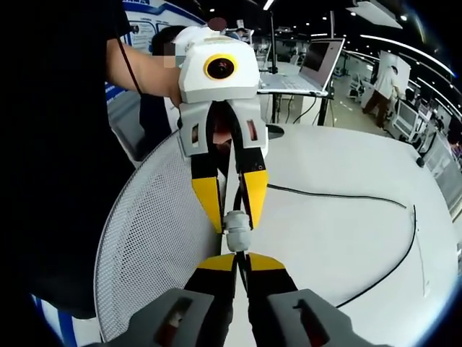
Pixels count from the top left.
Tell me if the gland would slide into a 1cm opening without touching the sides. Format: JSON Answer: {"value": false}
Camera-to-gland range? Use centimeters. Format: JSON Answer: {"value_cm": 11.3}
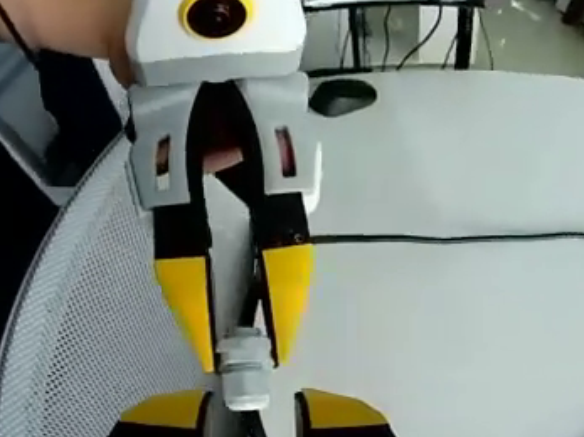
Camera-to-gland range? Use centimeters. Format: JSON Answer: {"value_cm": 12.3}
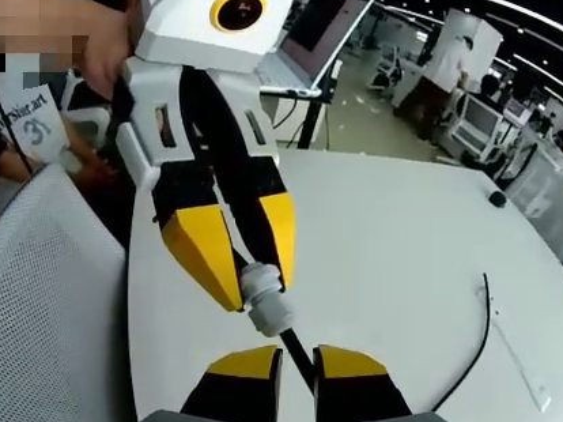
Camera-to-gland range? Use centimeters. Format: JSON Answer: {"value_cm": 12.0}
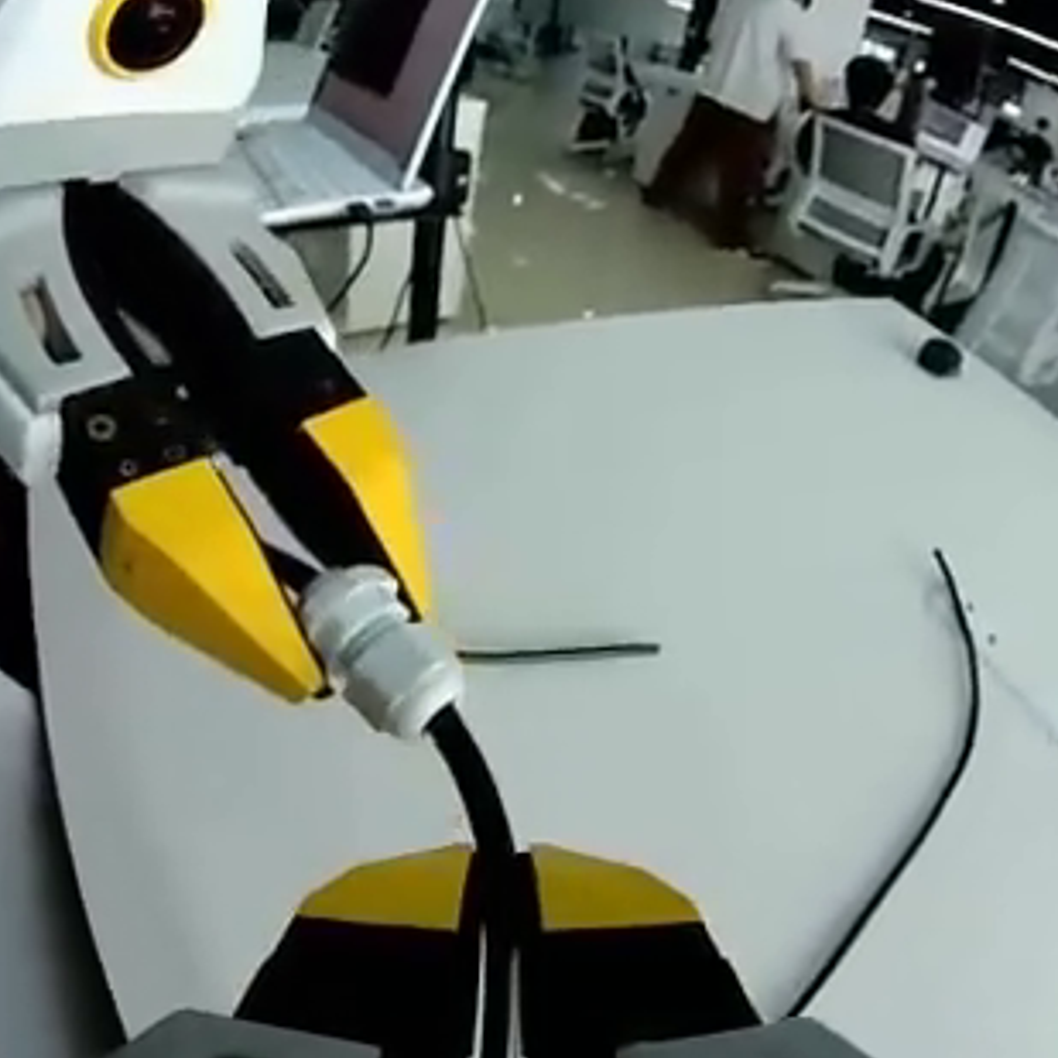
Camera-to-gland range? Use centimeters. Format: JSON Answer: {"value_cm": 12.3}
